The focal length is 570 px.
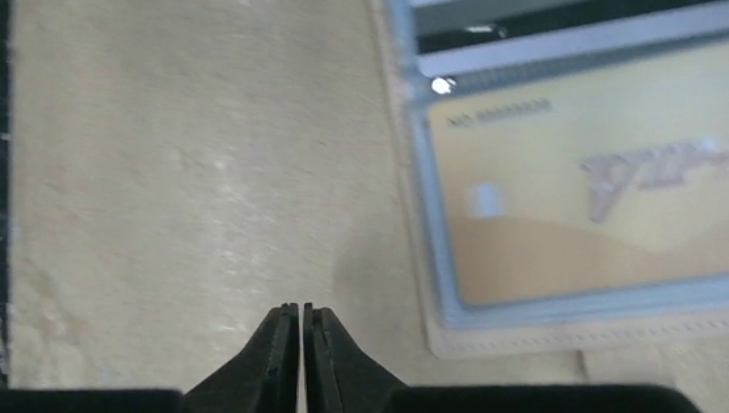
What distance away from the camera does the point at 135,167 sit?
0.586ft

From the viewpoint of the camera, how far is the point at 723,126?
0.15m

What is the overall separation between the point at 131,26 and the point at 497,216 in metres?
0.12

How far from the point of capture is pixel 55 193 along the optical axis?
7.27 inches

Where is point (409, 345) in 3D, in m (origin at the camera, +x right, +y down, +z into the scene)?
(0.013, 0.042, 0.175)

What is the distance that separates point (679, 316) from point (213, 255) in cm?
13.6

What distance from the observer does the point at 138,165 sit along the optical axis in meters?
0.18

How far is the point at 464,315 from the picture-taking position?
0.16 meters

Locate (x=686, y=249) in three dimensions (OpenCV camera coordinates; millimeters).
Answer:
(84, 11, 158)

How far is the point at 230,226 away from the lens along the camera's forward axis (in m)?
0.18

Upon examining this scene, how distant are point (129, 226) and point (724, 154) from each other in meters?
0.17

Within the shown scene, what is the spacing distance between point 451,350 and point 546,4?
0.327 feet

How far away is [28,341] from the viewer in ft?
0.64

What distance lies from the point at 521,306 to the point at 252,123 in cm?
9.5

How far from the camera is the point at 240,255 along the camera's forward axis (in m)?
0.18

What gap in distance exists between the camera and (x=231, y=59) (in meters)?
0.17

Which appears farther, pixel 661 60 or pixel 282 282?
pixel 282 282

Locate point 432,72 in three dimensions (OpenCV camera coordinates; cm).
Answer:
(1.8, -3.7, 15.8)

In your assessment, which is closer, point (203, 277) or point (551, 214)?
point (551, 214)

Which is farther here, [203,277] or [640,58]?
[203,277]

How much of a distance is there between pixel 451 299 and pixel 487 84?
0.06 m
